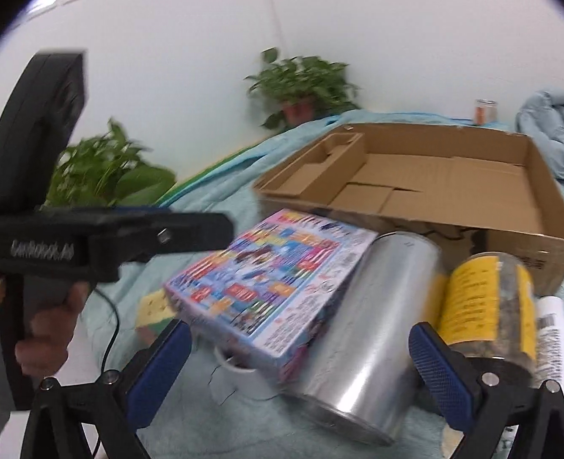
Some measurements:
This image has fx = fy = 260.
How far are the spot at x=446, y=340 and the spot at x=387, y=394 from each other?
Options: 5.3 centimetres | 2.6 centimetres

5.3 centimetres

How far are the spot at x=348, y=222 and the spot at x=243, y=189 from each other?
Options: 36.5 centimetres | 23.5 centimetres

36.5 centimetres

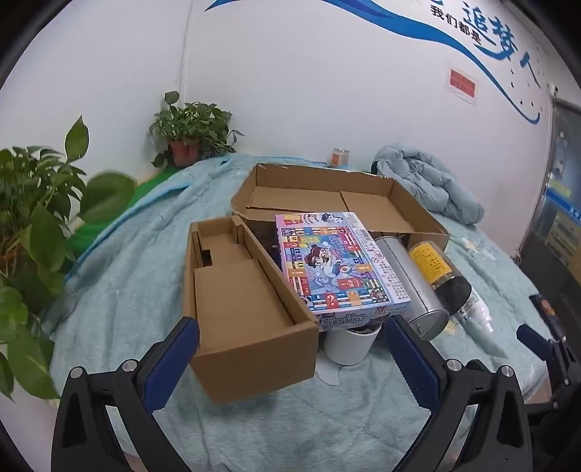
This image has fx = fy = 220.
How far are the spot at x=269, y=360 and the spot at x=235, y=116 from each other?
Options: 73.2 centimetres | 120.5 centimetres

120.5 centimetres

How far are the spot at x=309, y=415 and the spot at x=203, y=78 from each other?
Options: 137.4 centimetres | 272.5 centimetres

137.4 centimetres

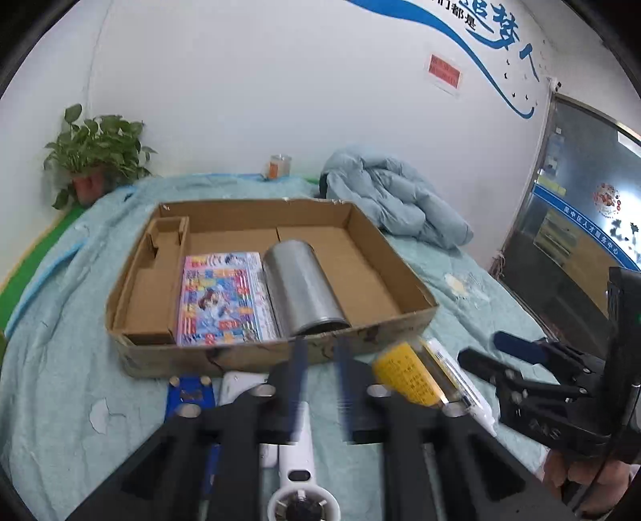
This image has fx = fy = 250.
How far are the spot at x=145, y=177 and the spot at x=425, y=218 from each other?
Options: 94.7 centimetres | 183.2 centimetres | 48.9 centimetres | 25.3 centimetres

94.7 centimetres

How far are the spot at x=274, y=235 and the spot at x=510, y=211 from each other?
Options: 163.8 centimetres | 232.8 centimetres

232.8 centimetres

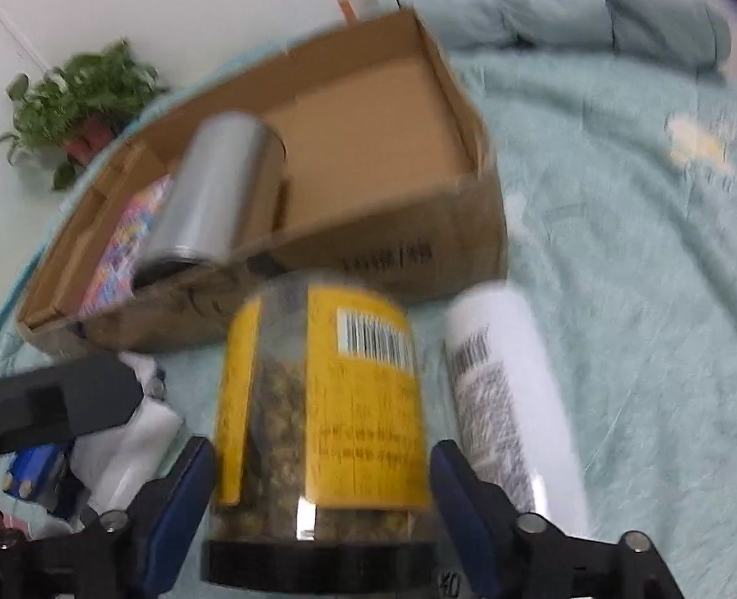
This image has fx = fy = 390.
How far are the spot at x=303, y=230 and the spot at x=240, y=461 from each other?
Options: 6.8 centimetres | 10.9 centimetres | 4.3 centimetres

10.9 centimetres

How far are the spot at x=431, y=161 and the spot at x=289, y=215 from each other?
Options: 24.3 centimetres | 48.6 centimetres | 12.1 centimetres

12.1 centimetres

